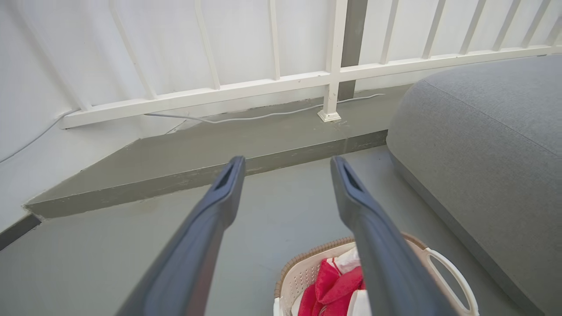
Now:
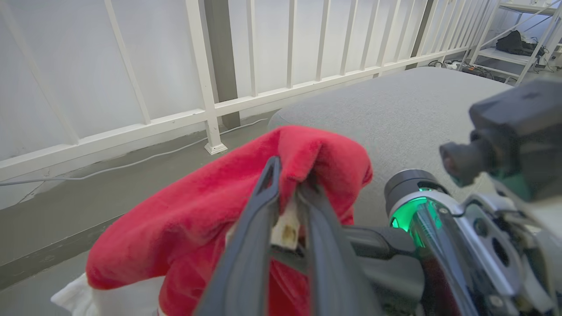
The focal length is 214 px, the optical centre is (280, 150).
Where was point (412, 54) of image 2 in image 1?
out of view
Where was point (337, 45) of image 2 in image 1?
[499, 11]
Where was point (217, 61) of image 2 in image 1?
[347, 23]
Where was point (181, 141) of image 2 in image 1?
[295, 105]
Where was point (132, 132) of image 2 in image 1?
[262, 86]
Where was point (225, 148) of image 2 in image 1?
[338, 117]
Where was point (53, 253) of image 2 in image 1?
[188, 178]
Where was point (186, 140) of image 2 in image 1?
[299, 105]
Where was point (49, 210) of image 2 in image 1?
[188, 143]
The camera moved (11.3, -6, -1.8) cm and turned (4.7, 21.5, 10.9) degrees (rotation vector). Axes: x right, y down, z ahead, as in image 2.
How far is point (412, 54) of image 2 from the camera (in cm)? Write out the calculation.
Same point in image 1: out of view, so can't triangulate
Depth by eye ≈ 158.0 cm
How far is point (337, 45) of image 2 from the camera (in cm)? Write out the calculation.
Same point in image 1: (499, 11)
Lens distortion: too large to triangulate
Depth by eye ≈ 114.0 cm
